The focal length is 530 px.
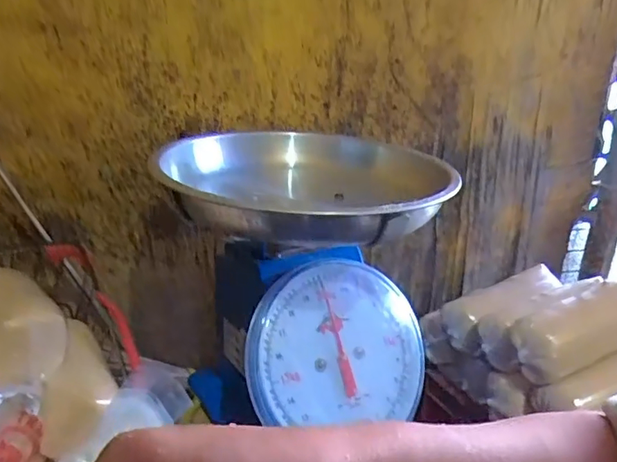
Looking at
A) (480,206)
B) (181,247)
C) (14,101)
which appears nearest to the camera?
(14,101)

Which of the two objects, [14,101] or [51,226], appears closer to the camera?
[14,101]

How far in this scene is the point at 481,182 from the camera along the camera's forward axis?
953mm

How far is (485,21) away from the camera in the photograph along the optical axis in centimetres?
79.2

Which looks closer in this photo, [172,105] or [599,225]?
[172,105]

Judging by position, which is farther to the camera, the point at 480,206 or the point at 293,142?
the point at 480,206

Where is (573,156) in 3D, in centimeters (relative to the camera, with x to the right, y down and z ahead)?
(54.7, -15.4, 106.6)

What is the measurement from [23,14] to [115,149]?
6.54 inches

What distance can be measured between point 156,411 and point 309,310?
0.194 meters

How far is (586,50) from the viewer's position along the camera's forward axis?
96.1 cm

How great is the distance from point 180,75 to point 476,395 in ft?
1.933

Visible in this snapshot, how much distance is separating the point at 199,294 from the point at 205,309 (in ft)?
0.081

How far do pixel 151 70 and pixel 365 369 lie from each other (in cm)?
42.3

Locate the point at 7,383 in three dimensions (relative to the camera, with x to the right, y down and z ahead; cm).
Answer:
(-24.0, 12.2, 43.6)

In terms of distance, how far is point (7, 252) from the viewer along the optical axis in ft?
2.115

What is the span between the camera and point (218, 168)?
0.639 metres

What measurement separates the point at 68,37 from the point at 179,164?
17.6 cm

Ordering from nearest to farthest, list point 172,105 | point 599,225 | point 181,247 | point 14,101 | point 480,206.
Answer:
point 14,101, point 172,105, point 181,247, point 480,206, point 599,225

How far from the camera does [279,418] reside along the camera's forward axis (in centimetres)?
52.7

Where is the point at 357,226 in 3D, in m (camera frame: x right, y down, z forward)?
(0.042, -0.004, 0.443)

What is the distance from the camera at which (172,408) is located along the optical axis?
0.425m

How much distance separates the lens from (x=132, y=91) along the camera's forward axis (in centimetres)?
63.0

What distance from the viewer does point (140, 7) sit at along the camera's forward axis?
591mm
